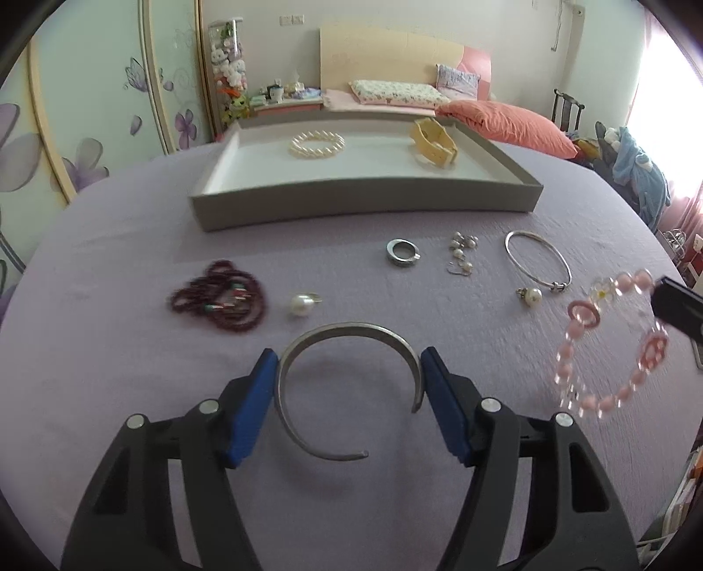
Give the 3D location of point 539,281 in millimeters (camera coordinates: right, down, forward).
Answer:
(149, -4, 175)

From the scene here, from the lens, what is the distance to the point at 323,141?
30.5cm

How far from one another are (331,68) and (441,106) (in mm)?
917

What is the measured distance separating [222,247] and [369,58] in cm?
214.3

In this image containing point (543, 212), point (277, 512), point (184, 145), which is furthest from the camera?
point (184, 145)

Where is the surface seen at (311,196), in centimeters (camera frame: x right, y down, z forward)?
(-2.8, -6.7, 18.9)

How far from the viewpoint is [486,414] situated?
0.225 ft

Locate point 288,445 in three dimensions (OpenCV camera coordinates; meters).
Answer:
(-0.029, 0.073, 0.107)

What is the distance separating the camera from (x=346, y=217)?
0.689 ft

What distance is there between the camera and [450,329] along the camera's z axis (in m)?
0.149

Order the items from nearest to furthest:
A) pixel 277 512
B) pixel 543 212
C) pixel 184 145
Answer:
pixel 277 512
pixel 543 212
pixel 184 145

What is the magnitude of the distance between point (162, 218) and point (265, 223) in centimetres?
11.6

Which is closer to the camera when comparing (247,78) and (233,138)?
(233,138)

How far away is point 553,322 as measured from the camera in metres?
0.153

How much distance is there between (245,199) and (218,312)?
0.086 meters

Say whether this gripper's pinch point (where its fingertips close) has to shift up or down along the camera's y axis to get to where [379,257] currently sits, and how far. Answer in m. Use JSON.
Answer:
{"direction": "up", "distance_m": 0.055}

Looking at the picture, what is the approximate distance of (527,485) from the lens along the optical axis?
0.293ft

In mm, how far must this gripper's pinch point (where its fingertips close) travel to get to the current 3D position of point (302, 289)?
55

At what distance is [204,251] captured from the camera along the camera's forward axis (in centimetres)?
18.2

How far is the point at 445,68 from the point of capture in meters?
1.507

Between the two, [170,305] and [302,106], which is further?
[302,106]

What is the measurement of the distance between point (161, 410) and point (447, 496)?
0.152 m

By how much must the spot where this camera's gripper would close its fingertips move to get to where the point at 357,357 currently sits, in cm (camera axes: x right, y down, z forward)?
(0.4, 0.2, 0.7)

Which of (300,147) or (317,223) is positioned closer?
(317,223)

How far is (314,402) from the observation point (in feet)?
0.398

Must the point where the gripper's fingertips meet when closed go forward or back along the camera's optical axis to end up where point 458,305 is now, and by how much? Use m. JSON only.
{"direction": "forward", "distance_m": 0.030}

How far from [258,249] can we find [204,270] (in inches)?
1.66
